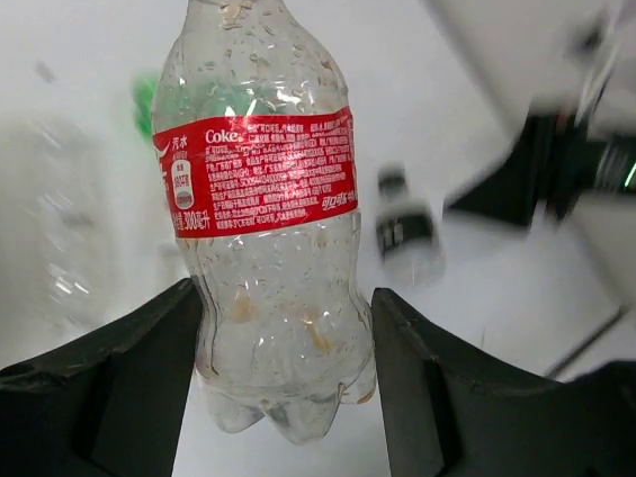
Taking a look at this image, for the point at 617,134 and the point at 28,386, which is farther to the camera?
the point at 617,134

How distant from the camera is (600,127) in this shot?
1.152 feet

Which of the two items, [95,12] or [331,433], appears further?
[95,12]

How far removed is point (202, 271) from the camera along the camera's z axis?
128 mm

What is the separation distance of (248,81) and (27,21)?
48.3 centimetres

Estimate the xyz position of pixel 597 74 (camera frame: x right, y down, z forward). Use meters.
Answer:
(0.221, -0.130, 0.356)

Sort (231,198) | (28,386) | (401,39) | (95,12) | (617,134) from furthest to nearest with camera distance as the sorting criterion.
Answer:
(401,39)
(95,12)
(617,134)
(231,198)
(28,386)

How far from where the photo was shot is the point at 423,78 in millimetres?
617

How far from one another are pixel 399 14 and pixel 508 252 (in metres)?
0.37

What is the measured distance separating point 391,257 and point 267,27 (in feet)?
1.21

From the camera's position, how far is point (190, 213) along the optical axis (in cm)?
12.2

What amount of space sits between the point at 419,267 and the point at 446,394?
0.40 m

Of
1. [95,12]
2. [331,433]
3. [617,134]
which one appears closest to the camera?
[617,134]

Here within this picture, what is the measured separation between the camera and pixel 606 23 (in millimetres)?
499

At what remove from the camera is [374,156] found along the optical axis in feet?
1.80

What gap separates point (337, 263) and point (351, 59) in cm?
51.6

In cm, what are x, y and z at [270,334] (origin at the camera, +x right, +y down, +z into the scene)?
(-1.4, 2.8, 12.8)

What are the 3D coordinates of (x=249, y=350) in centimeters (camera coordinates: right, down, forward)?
(-2.0, 3.3, 12.8)

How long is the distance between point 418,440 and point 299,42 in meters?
0.11

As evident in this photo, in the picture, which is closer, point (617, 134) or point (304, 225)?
point (304, 225)

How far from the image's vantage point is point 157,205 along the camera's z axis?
44.4 centimetres

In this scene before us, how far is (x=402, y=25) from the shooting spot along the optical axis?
636 mm

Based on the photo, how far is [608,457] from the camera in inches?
1.55
